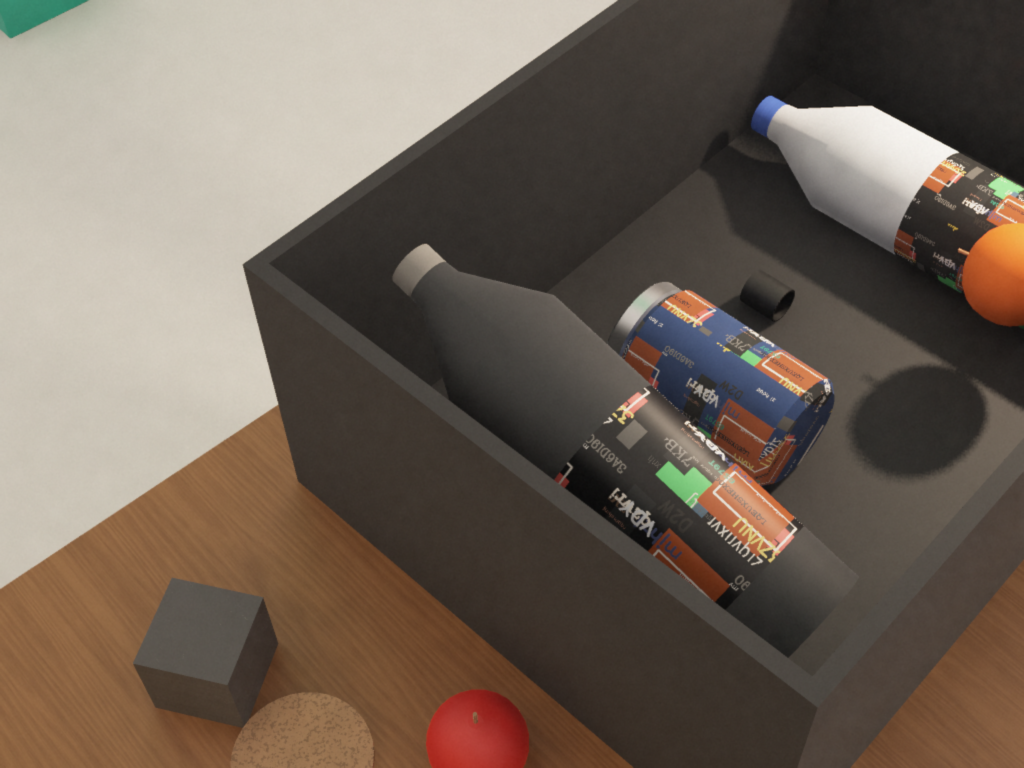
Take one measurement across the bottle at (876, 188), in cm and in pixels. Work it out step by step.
Real span ~ 8.5 cm
Edges: (853, 229), (912, 128)
Span in the image = sqrt((912 - 853)**2 + (229 - 128)**2) = 117 px
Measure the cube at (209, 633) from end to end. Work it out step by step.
Real span ~ 8.2 cm
Edges: (191, 715), (220, 588)
Span in the image = sqrt((220 - 191)**2 + (715 - 588)**2) = 130 px
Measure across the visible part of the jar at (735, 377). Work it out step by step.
Real span ~ 15.5 cm
Edges: (643, 292), (811, 447)
Span in the image = sqrt((811 - 643)**2 + (447 - 292)**2) = 229 px
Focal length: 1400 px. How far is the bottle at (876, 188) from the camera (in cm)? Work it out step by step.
Depth = focal length * real span / span in the image = 1400 * 8.5 / 117 = 101.7 cm
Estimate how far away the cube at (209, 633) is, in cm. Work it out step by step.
Depth = focal length * real span / span in the image = 1400 * 8.2 / 130 = 88.3 cm
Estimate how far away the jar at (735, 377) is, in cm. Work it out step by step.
Depth = focal length * real span / span in the image = 1400 * 15.5 / 229 = 94.8 cm
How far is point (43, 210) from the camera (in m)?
2.382
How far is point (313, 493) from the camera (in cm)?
96.2
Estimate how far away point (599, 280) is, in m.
1.076
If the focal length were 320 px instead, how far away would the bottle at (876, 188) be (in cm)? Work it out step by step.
Depth = focal length * real span / span in the image = 320 * 8.5 / 117 = 23.2 cm
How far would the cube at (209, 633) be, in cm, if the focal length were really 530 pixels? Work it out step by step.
Depth = focal length * real span / span in the image = 530 * 8.2 / 130 = 33.4 cm
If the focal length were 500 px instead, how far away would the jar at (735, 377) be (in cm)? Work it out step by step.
Depth = focal length * real span / span in the image = 500 * 15.5 / 229 = 33.8 cm
